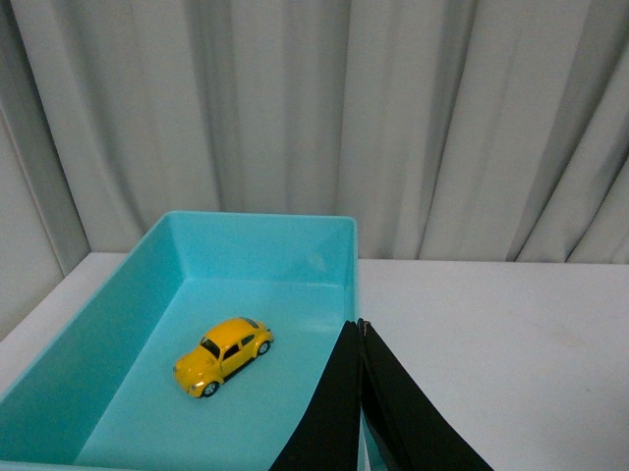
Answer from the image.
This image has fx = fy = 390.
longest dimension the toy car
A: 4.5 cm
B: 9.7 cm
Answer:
B: 9.7 cm
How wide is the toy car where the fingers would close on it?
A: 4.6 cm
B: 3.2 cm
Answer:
A: 4.6 cm
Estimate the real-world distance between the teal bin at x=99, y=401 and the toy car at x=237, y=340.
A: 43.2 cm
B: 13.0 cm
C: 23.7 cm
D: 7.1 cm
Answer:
B: 13.0 cm
